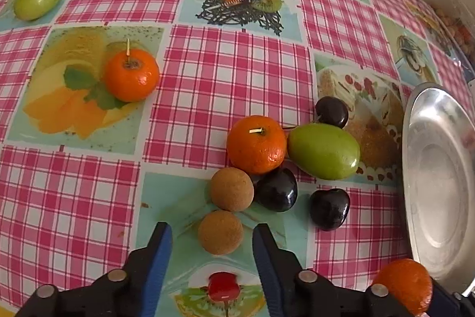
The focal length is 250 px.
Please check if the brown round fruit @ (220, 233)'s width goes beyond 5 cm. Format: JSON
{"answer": false}
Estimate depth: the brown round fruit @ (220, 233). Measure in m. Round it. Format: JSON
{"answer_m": 0.13}
